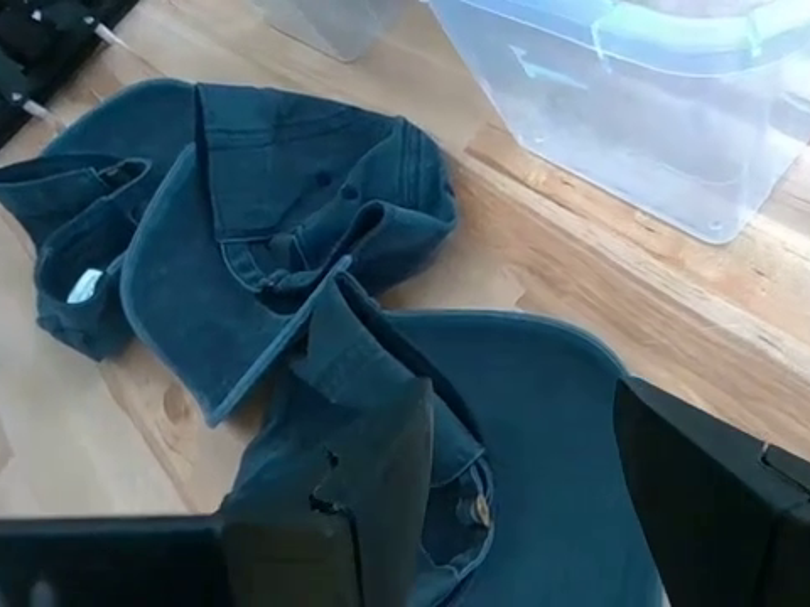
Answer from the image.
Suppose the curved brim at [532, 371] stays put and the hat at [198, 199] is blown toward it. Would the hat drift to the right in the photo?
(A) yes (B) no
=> A
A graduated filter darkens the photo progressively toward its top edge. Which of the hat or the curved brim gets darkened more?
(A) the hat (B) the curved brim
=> A
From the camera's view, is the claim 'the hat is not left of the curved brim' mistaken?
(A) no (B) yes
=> B
